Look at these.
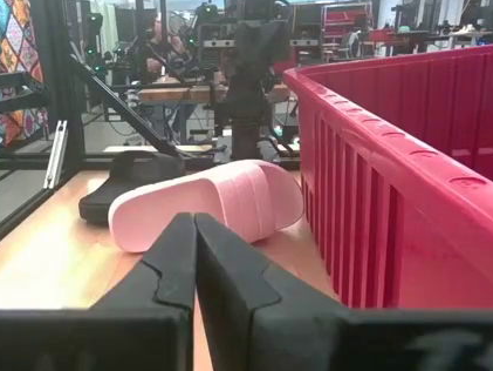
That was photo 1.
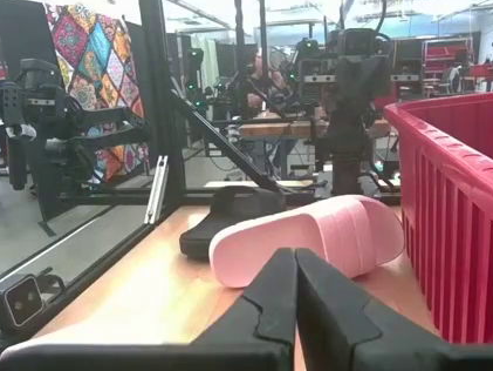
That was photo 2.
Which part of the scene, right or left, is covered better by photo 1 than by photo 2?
right

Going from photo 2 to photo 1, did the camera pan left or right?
right

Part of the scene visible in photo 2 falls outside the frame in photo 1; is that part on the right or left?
left

